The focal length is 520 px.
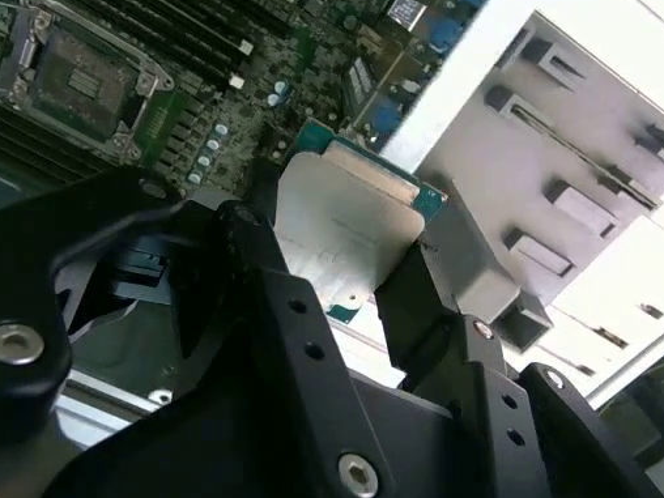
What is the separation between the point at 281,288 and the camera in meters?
0.088

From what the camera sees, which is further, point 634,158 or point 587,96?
point 634,158

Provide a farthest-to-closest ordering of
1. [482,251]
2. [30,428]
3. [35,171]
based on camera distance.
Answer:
[35,171] > [482,251] > [30,428]

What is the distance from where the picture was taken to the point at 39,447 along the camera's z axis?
2.30 inches

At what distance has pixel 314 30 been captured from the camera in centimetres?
32.4

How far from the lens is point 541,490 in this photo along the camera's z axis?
7.7 centimetres

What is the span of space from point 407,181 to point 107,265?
80mm

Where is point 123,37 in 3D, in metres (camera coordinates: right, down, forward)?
(-0.132, -0.134, 0.319)

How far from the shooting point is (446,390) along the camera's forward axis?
104 millimetres

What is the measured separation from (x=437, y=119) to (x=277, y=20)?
0.166 m

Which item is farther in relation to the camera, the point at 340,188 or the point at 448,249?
the point at 448,249

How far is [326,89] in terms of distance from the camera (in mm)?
343

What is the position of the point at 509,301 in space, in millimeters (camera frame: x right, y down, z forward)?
(92, 27, 275)

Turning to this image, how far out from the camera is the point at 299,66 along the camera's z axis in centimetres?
33.4

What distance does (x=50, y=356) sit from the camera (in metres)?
0.060

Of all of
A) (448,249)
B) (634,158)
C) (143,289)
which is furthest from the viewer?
(634,158)

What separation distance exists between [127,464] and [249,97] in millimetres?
312

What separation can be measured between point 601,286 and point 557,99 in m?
0.176

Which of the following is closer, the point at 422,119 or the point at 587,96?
the point at 422,119

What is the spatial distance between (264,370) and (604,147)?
379 millimetres

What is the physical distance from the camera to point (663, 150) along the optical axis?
0.359m

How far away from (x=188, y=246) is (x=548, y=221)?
0.362 meters

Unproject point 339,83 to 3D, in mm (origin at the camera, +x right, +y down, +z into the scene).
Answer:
(4, -109, 341)
